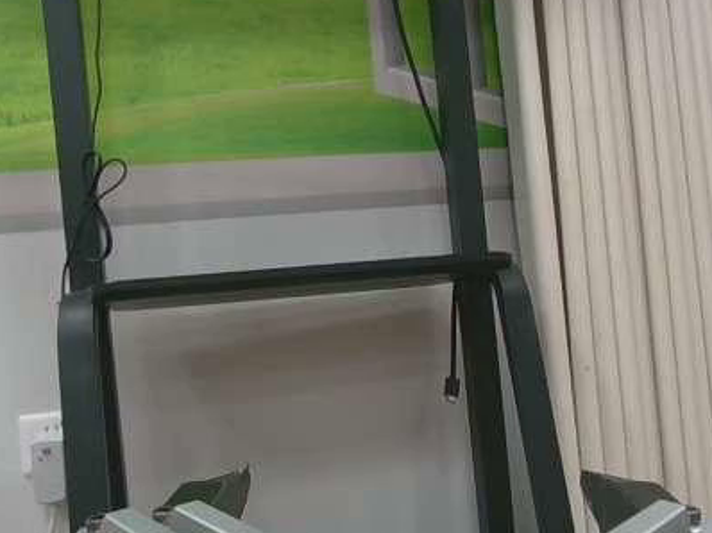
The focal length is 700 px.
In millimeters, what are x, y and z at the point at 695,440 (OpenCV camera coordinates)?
(509, 262, 1011)

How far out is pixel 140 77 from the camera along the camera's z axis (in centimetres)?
105.6

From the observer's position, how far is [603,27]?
3.448 ft

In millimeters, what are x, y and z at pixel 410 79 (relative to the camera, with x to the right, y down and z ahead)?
(87, -296, 1137)

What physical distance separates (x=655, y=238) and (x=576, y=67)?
0.913 feet

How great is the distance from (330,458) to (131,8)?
2.401 feet

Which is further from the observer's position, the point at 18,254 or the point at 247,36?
the point at 247,36

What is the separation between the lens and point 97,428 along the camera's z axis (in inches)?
29.18

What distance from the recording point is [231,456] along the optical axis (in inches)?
40.67

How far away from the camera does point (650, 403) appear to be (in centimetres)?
100.7

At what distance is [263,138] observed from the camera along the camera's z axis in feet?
3.553

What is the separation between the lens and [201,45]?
1077mm

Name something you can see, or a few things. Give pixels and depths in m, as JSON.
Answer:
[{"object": "pale curtain", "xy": [634, 211], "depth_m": 1.032}, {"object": "black TV stand", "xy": [306, 276], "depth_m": 0.771}]

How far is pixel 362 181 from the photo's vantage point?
43.60 inches

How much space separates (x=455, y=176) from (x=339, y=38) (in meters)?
0.297

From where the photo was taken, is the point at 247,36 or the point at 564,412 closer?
the point at 564,412

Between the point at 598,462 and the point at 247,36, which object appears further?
the point at 247,36

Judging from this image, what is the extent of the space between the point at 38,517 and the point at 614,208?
3.089 ft
